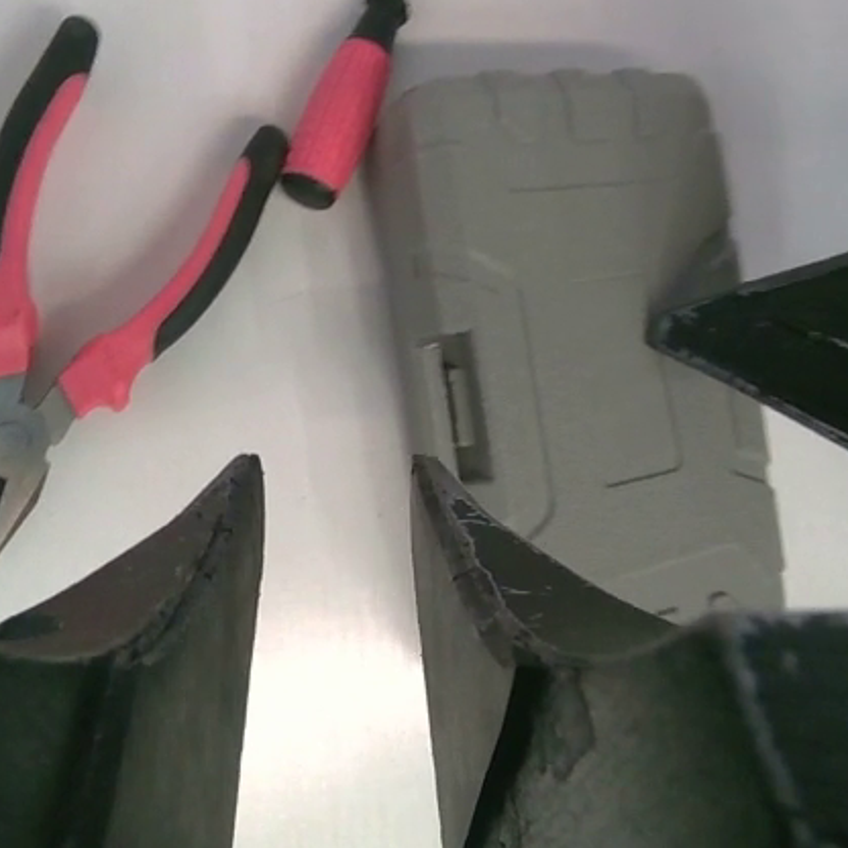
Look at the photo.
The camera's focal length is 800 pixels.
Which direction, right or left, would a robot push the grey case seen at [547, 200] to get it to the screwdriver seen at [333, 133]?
left
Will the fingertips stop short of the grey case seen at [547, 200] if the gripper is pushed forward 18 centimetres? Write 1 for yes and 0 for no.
0
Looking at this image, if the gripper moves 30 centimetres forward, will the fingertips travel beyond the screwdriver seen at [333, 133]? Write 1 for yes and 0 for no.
1
